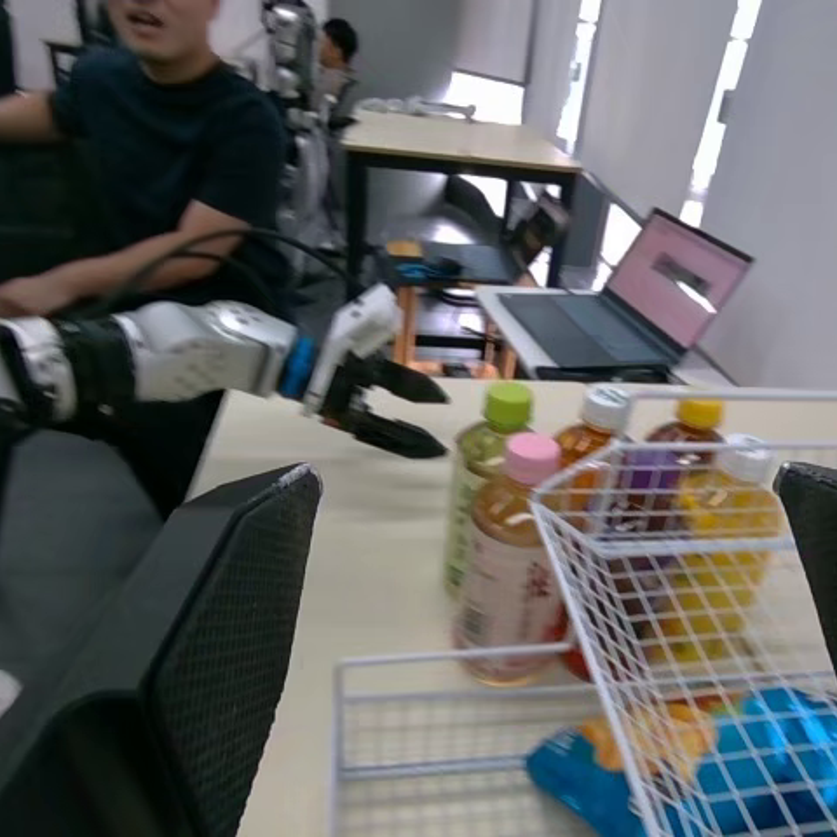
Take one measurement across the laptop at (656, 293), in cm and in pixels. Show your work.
True span ≈ 34.3 cm
Edge pixels: (550, 353), (736, 249)
Span in the image = sqrt((736 - 550)^2 + (353 - 249)^2) = 213 px
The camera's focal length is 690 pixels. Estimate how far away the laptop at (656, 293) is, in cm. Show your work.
Distance = focal length * true span / span in the image = 690 * 34.3 / 213 = 111.1 cm
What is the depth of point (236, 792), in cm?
7.1
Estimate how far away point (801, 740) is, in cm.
28.1
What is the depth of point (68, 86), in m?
0.992
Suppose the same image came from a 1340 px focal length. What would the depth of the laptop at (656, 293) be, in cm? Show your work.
Distance = focal length * true span / span in the image = 1340 * 34.3 / 213 = 215.8 cm
